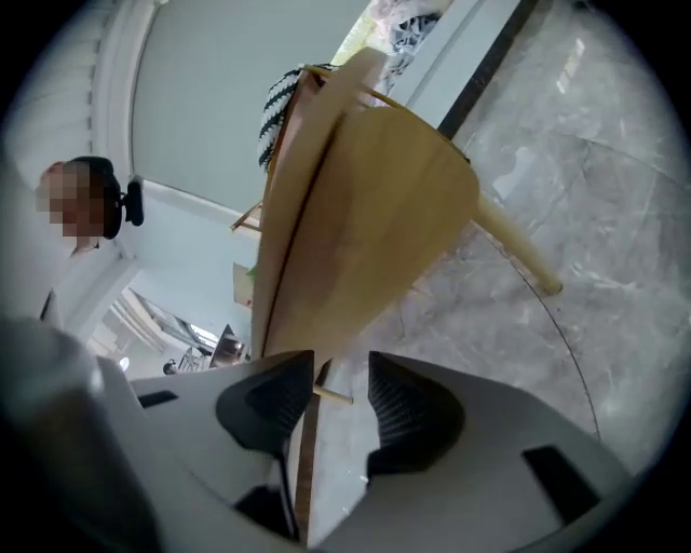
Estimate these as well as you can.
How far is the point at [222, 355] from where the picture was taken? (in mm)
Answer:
1542
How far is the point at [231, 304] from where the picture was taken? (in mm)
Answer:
1654
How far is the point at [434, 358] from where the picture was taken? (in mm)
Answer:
404
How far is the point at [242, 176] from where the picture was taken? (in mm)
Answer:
953
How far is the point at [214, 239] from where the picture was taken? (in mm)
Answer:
1085
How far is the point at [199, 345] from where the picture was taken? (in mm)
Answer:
3844
